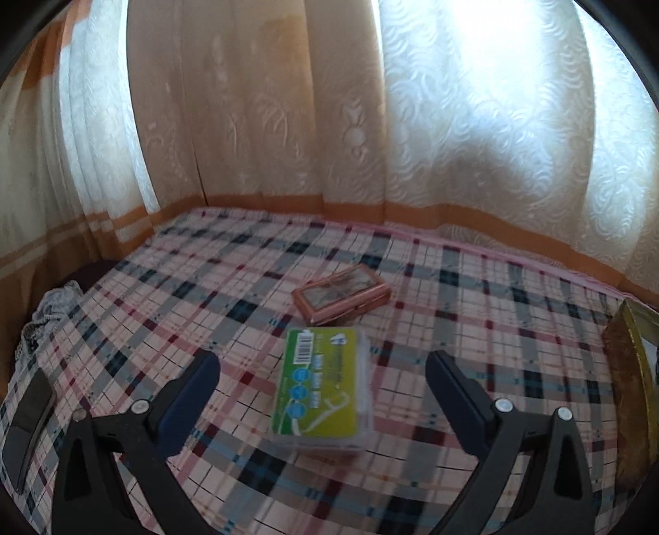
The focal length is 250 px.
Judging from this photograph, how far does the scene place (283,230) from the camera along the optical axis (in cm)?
32.5

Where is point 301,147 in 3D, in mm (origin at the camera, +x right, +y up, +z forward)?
(-26, 174, 293)

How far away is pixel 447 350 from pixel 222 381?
16.7 cm

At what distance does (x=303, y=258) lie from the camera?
0.891 feet

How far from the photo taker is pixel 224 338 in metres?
0.190

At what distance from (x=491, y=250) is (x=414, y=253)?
11.3 cm

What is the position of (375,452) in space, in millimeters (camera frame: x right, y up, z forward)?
(31, -97, 117)

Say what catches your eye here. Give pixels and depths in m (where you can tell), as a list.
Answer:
- small pink case (342,297): 0.196 m
- checked tablecloth (474,296): 0.209 m
- clear plastic box (323,389)

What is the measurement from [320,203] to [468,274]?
21.4 centimetres

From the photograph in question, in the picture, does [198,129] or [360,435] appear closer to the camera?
[360,435]

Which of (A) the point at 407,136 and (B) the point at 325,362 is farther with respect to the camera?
(A) the point at 407,136

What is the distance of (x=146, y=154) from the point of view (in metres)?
0.332

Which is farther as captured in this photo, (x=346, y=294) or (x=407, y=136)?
(x=407, y=136)

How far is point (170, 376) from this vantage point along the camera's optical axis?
15.9 centimetres

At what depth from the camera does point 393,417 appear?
133 millimetres

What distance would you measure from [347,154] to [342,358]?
237mm

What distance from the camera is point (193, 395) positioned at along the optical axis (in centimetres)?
7.7

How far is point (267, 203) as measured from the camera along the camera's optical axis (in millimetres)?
367
